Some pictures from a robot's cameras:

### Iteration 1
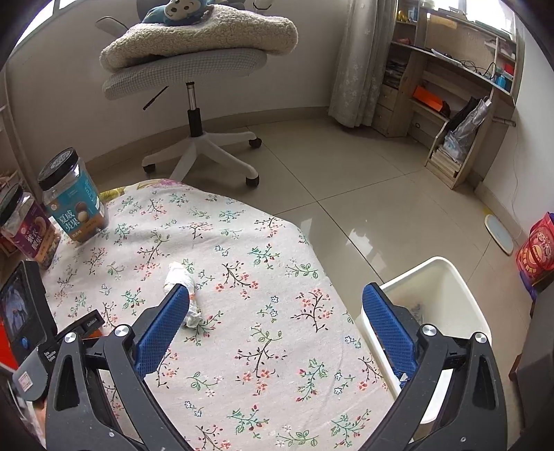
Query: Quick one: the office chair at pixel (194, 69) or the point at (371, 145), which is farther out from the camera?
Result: the point at (371, 145)
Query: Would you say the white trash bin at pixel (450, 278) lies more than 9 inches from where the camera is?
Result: yep
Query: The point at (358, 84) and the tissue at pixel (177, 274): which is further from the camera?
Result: the point at (358, 84)
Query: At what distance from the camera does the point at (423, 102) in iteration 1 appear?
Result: around 40.3 inches

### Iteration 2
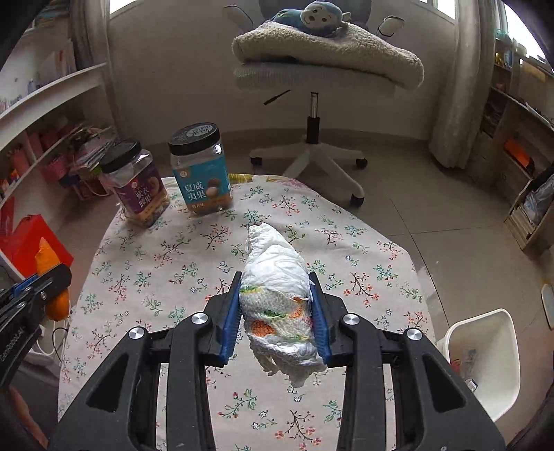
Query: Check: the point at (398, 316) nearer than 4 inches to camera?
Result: nope
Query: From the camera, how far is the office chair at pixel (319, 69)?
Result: around 17.3 inches

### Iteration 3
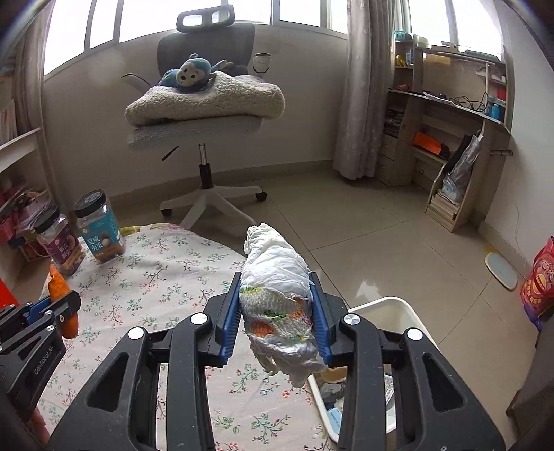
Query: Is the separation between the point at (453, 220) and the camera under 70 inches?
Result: yep
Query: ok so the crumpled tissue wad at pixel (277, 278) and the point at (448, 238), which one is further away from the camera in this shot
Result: the point at (448, 238)

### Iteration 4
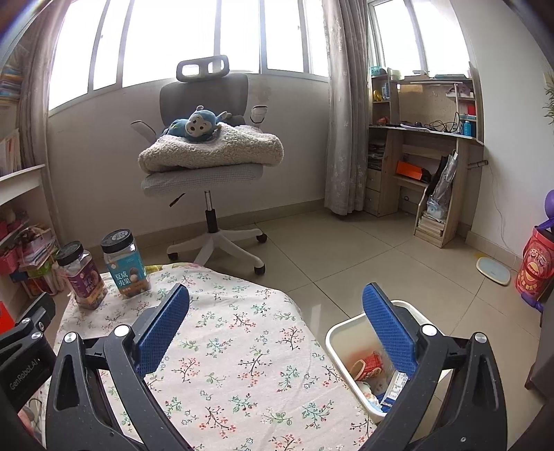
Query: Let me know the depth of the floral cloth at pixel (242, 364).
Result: around 12.1 inches
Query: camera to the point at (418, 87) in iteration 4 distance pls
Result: around 46.6 inches
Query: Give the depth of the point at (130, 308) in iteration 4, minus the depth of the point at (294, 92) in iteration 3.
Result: -30.9 inches
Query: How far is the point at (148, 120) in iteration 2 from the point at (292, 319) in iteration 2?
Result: around 55.1 inches
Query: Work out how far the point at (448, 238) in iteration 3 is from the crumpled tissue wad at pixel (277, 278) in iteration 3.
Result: around 49.5 inches
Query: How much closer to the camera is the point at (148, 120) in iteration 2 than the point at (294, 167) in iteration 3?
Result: 18.2 inches
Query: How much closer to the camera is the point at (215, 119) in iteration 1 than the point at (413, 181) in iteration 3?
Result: 15.5 inches
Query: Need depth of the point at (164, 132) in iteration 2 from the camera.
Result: around 43.2 inches
